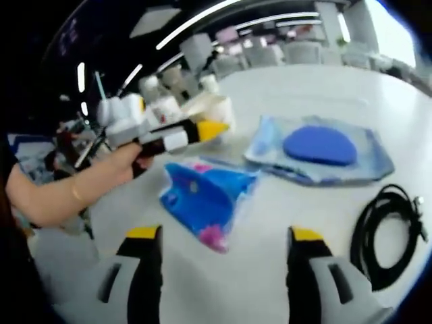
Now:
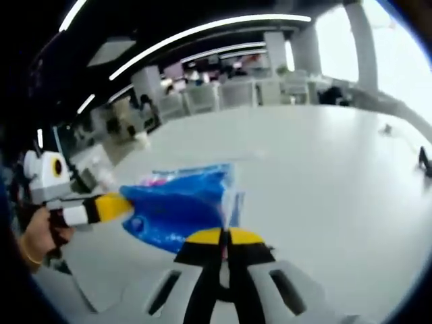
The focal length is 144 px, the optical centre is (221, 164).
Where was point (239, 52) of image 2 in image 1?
[292, 21]
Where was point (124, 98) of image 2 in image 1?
[174, 66]
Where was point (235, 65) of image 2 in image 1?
[289, 34]
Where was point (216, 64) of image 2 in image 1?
[272, 29]
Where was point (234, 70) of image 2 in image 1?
[288, 39]
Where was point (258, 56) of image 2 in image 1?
[311, 26]
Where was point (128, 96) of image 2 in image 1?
[179, 65]
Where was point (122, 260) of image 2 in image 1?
[178, 227]
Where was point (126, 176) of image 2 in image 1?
hidden
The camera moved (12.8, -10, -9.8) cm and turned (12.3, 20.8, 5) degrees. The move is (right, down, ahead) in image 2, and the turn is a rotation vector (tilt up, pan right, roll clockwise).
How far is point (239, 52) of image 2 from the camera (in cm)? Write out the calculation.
Same point in image 1: (292, 21)
Lens distortion: too large to triangulate
Estimated depth ≈ 422.5 cm
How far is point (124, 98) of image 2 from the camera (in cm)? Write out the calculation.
Same point in image 1: (174, 66)
Lens distortion: too large to triangulate
Estimated depth ≈ 450.8 cm
